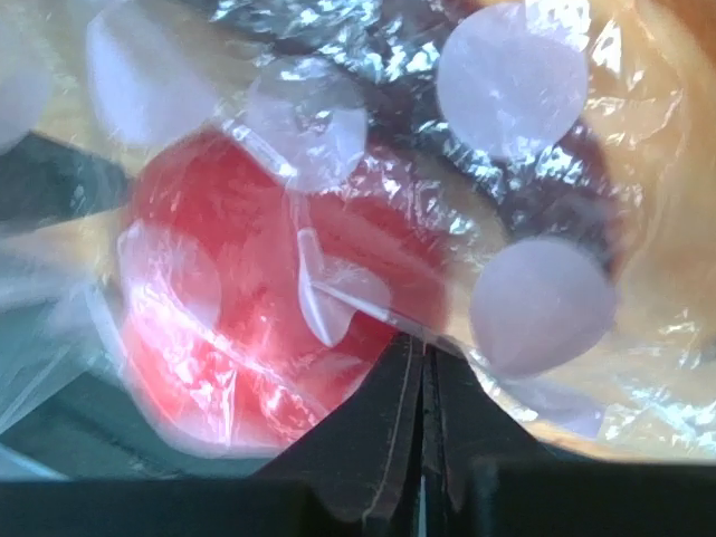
From the lens, the point at (452, 481) is about eight centimetres away.
Of the point at (461, 375) and the point at (432, 479), the one in front from the camera's view is the point at (432, 479).
The point at (110, 472) has a depth from the camera of thirty-nine centimetres.
The direct distance between the point at (455, 326) and the point at (432, 479) works out to six centimetres.
The photo places the point at (437, 459) at a depth of nine centimetres.
The point at (455, 326) is at a depth of fourteen centimetres.
Relative to the camera, the point at (397, 392) sits at a depth of eleven centimetres.
